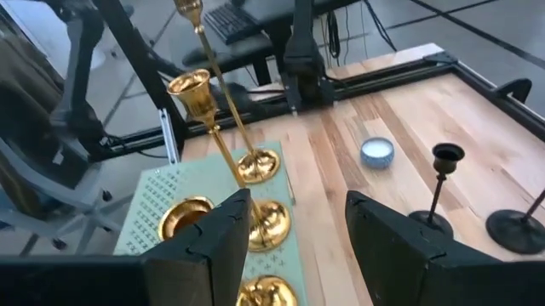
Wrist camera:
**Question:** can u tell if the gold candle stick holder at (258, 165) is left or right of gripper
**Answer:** left

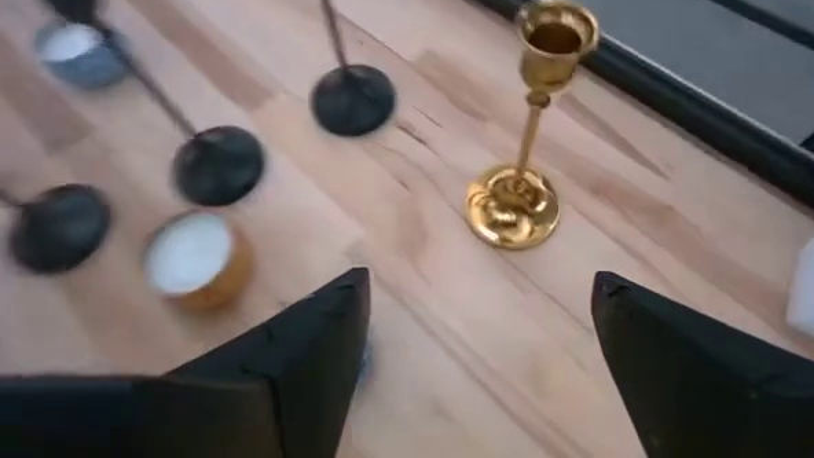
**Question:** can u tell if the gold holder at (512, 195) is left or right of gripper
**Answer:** right

